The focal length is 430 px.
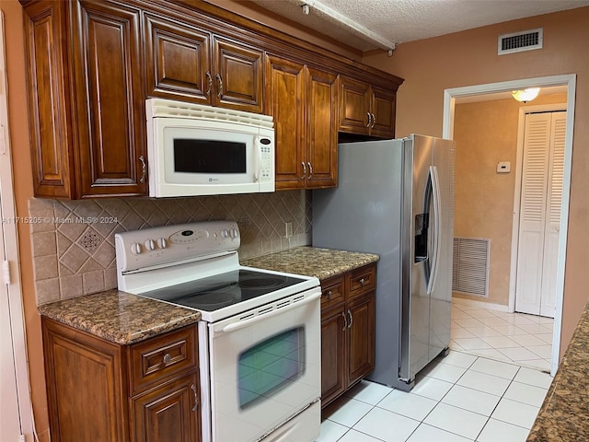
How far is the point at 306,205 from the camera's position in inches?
132

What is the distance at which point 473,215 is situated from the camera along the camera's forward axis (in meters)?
4.84

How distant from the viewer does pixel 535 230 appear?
4492 mm

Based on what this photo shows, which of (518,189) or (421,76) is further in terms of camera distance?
(518,189)

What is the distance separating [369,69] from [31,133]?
2344 mm

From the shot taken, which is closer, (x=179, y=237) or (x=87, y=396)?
(x=87, y=396)

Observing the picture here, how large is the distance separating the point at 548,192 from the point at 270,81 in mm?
3384

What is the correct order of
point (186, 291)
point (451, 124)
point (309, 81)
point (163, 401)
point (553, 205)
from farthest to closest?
point (553, 205)
point (451, 124)
point (309, 81)
point (186, 291)
point (163, 401)

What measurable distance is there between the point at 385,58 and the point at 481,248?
7.77 feet

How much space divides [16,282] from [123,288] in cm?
44

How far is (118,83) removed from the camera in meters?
1.76

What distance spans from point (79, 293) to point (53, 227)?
1.06ft

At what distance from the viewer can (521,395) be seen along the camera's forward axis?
9.57 feet

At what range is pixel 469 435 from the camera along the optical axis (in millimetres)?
2465

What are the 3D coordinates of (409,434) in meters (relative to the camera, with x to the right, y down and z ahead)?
(0.66, 1.23, 2.48)

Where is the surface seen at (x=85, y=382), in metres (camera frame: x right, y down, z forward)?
(-0.83, 0.64, 1.71)

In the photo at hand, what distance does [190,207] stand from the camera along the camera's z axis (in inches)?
97.0

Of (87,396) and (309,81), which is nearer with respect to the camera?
(87,396)

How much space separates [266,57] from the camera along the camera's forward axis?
7.97 feet

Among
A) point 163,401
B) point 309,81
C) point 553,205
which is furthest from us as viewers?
point 553,205

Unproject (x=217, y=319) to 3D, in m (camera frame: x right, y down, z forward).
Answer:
(-0.31, 0.40, 1.76)

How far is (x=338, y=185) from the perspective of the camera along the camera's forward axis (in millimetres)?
3135

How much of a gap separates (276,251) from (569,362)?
218 cm
